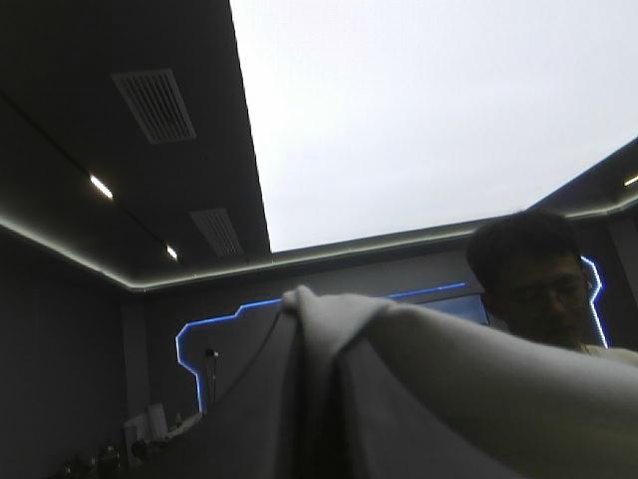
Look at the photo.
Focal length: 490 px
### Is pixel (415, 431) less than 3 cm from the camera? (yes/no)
No

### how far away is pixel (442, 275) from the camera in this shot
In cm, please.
The depth is 544.4 cm.

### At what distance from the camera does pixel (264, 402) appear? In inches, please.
Pixel (264, 402) sits about 3.0 in away.

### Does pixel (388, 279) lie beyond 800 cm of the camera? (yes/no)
No

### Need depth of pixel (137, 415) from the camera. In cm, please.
Maybe 539.3 cm.

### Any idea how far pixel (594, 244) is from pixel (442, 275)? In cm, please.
My estimate is 187.7 cm.

